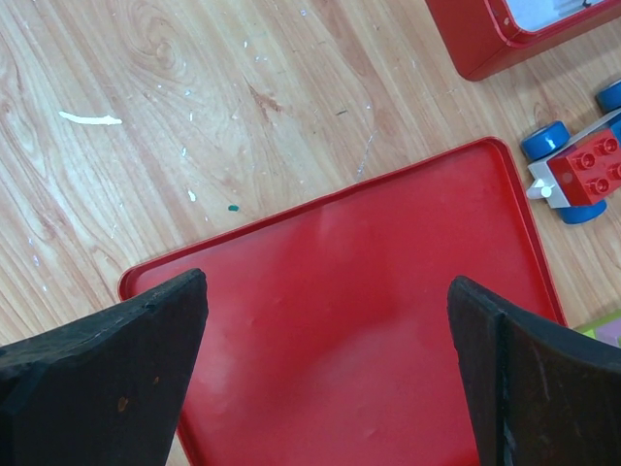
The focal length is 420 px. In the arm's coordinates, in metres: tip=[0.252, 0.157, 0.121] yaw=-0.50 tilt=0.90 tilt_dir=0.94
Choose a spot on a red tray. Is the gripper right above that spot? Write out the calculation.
Red tray: at (325, 383)
Where the gripper would land: (306, 262)
Offset right in the image ≈ 0.012 m
Offset up in the image ≈ -0.076 m
Image right, in the arm's axes = (cos(yaw), sin(yaw)) = (cos(-0.50), sin(-0.50)) = (0.878, -0.479)
Image up, in the arm's axes = (-sin(yaw), cos(yaw)) = (0.479, 0.878)
Move = offset right × image right + offset up × image up = 0.012 × (0.878, -0.479) + (-0.076) × (0.479, 0.878) = (-0.026, -0.072) m
Goal = tip + move = (0.252, 0.157) + (-0.026, -0.072) = (0.226, 0.085) m
Length of the move = √((-0.026)² + (-0.072)²) = 0.077 m
Lined up (within 0.02 m)? 0.077 ≥ 0.02, so no
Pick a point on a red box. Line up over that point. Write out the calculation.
Red box: at (488, 41)
Where the gripper would land: (306, 262)
Offset right in the image ≈ 0.097 m
Offset up in the image ≈ 0.121 m
Image right, in the arm's axes = (cos(yaw), sin(yaw)) = (cos(-0.50), sin(-0.50)) = (0.878, -0.479)
Image up, in the arm's axes = (-sin(yaw), cos(yaw)) = (0.479, 0.878)
Move = offset right × image right + offset up × image up = 0.097 × (0.878, -0.479) + 0.121 × (0.479, 0.878) = (0.143, 0.060) m
Goal = tip + move = (0.252, 0.157) + (0.143, 0.060) = (0.395, 0.217) m
Length of the move = √(0.143² + 0.060²) = 0.155 m
Lined up already (within 0.02 m)? 0.155 ≥ 0.02, so no
